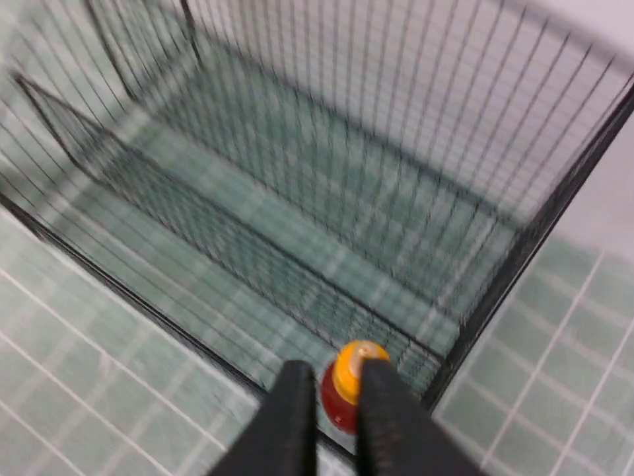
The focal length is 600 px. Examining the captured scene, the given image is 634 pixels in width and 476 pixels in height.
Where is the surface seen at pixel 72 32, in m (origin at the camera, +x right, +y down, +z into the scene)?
(-0.250, -0.210, 0.620)

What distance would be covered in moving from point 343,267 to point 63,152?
0.945 ft

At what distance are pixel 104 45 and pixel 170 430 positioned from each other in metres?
0.380

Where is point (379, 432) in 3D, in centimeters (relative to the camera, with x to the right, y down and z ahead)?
(0.9, 2.9, 9.0)

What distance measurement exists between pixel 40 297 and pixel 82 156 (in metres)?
0.140

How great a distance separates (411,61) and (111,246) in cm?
30.5

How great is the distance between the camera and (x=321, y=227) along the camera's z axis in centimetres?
54.7

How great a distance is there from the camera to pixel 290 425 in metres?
0.088

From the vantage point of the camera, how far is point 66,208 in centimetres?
55.3

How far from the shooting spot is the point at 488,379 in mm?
500

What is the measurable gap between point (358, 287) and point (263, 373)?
11.1cm

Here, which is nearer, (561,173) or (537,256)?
(561,173)

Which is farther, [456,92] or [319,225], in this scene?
[319,225]

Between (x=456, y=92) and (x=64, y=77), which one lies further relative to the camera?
(x=64, y=77)

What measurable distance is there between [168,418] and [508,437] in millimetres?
276

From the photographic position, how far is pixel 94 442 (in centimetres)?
48.0

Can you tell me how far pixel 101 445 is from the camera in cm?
48.0

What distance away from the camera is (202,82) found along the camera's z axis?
59.9 centimetres

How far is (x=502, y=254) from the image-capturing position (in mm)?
537

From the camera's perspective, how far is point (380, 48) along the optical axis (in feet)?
1.598

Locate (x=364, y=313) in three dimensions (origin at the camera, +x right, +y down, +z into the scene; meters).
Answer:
(0.041, 0.065, 0.518)
